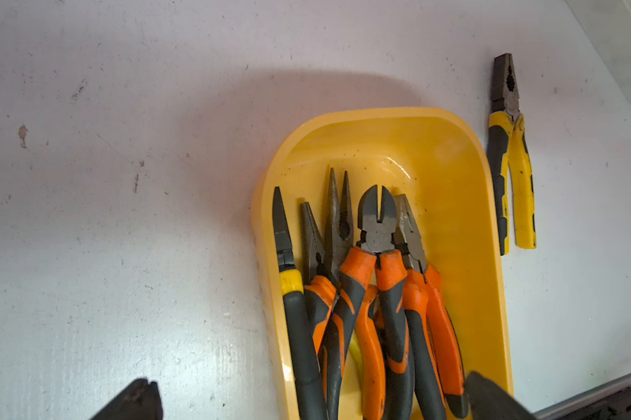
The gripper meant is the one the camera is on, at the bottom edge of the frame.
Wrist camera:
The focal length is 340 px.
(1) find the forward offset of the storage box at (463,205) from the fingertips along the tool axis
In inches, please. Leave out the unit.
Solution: 6.3
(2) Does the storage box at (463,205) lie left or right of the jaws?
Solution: right
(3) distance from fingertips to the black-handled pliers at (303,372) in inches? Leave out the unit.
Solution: 3.8
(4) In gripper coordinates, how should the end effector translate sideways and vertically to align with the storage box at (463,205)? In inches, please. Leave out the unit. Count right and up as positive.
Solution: (4.5, -0.8)
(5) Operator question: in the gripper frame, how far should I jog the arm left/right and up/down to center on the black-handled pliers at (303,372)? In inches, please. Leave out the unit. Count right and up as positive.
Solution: (-0.1, -2.8)
